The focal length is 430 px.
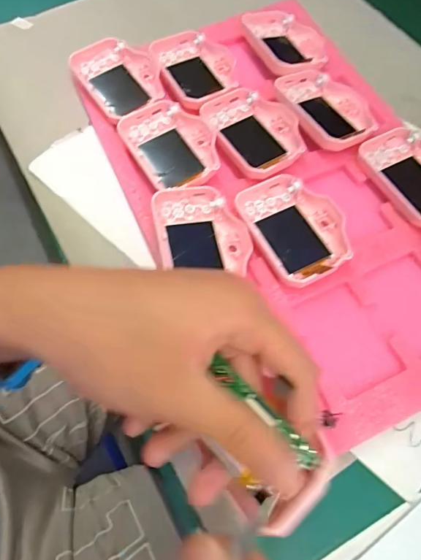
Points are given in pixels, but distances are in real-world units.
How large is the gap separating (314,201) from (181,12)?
1.033 feet

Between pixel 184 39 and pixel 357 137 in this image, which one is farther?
pixel 184 39

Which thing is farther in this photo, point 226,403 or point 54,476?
point 54,476

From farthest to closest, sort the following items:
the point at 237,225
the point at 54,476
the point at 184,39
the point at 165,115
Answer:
the point at 54,476, the point at 184,39, the point at 165,115, the point at 237,225

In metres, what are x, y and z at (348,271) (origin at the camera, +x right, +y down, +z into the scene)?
(0.094, -0.006, 0.293)

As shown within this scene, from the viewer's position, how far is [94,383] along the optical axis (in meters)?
0.18

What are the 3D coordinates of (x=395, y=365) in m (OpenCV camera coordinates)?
(0.114, 0.052, 0.267)

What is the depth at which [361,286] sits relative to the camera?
0.29 metres

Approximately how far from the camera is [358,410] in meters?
0.25

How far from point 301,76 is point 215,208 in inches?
5.94

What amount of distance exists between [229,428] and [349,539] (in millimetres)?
119

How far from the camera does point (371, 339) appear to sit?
27.8 centimetres

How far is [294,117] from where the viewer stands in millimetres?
335

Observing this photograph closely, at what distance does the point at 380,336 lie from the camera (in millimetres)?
278

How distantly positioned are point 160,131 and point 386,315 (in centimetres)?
22.1

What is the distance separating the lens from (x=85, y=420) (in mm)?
459

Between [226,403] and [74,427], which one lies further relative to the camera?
[74,427]

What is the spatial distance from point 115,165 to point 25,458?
28.1cm

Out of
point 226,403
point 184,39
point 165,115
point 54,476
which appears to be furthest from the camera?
point 54,476

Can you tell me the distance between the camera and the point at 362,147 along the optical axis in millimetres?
325

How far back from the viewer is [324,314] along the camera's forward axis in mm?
286

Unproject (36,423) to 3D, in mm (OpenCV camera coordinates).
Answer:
(-167, 137, 431)

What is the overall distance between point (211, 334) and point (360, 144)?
0.726ft
